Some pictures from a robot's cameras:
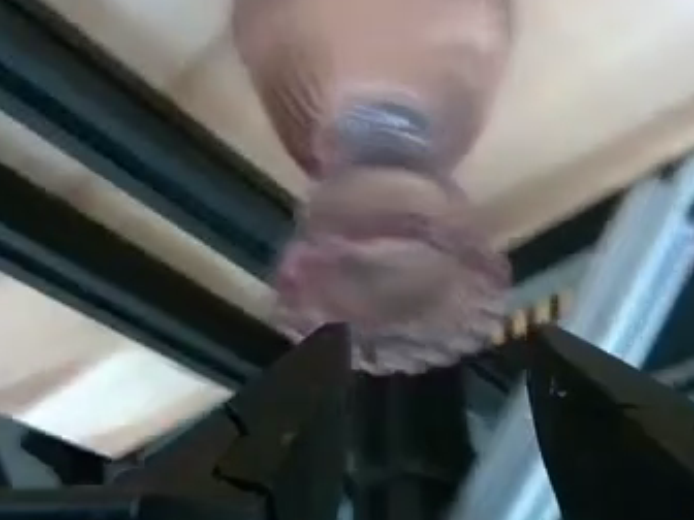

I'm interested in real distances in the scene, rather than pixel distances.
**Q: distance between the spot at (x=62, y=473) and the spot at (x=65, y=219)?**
6.9 in

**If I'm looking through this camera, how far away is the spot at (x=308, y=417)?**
2.9 in

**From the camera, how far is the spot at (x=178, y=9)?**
6.3 in

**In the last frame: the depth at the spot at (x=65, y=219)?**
7.9 in

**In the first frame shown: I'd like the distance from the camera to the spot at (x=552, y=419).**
3.7 in

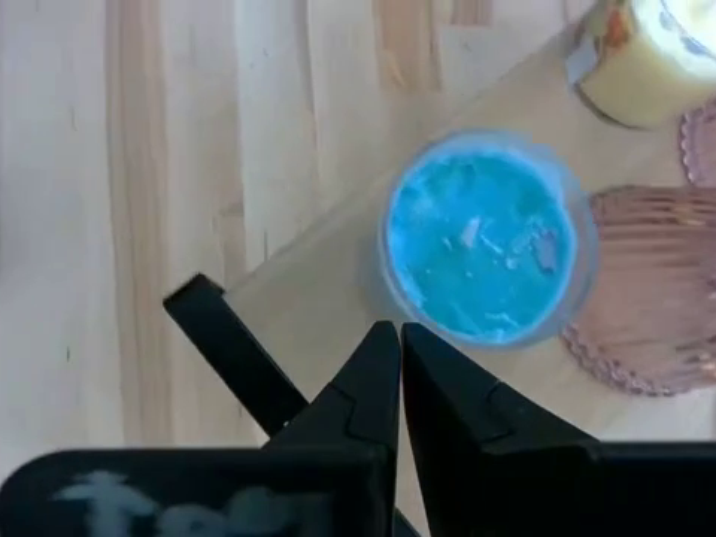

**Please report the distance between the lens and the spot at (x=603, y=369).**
6.0 in

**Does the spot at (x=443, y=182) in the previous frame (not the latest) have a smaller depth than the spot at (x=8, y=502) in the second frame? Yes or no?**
No

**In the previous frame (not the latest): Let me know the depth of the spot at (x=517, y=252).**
8.7 in

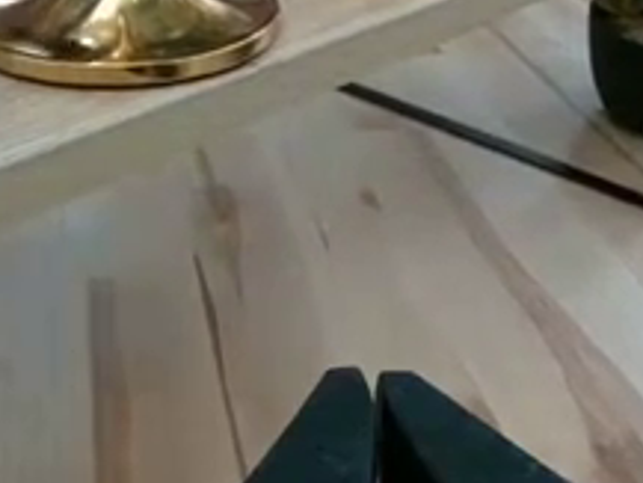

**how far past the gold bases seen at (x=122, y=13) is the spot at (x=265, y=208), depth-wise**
10.0 in

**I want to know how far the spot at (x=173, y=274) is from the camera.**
15.5 in

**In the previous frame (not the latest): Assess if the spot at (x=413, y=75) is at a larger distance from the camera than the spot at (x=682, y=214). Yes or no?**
Yes

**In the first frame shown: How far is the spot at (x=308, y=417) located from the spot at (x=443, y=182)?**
2.5 in

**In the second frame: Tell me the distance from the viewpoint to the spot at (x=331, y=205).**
12.0 in

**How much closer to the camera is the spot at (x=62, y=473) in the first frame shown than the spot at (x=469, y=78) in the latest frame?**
10.4 in

